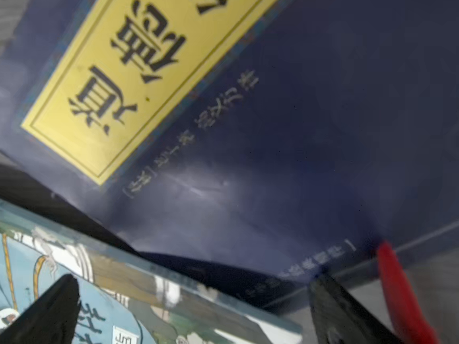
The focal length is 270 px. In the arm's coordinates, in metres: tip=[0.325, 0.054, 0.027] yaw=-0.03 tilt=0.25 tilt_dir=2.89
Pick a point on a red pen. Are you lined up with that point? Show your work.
Red pen: at (398, 286)
Going straight down, the gripper lands at: (224, 254)
Offset right in the image ≈ 0.055 m
Offset up in the image ≈ 0.014 m (measured parallel to the ground, though from here the point appears below the landing spot)
Image right, in the arm's axes = (cos(yaw), sin(yaw)) = (cos(-0.03), sin(-0.03)) = (1.000, -0.030)
Image up, in the arm's axes = (-sin(yaw), cos(yaw)) = (0.030, 1.000)
Move = offset right × image right + offset up × image up = 0.055 × (1.000, -0.030) + 0.014 × (0.030, 1.000) = (0.055, 0.012) m
New position = tip + move = (0.325, 0.054) + (0.055, 0.012) = (0.380, 0.066) m
Length of the move = √(0.055² + 0.012²) = 0.056 m
Lined up (within 0.02 m)? 0.056 ≥ 0.02, so no
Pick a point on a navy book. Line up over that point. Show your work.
Navy book: at (328, 99)
Going straight down, the gripper lands at: (224, 254)
Offset right in the image ≈ 0.027 m
Offset up in the image ≈ 0.063 m
Image right, in the arm's axes = (cos(yaw), sin(yaw)) = (cos(-0.03), sin(-0.03)) = (1.000, -0.030)
Image up, in the arm's axes = (-sin(yaw), cos(yaw)) = (0.030, 1.000)
Move = offset right × image right + offset up × image up = 0.027 × (1.000, -0.030) + 0.063 × (0.030, 1.000) = (0.029, 0.062) m
New position = tip + move = (0.325, 0.054) + (0.029, 0.062) = (0.354, 0.116) m
Length of the move = √(0.029² + 0.062²) = 0.068 m
Already lined up (within 0.02 m)? 0.068 ≥ 0.02, so no
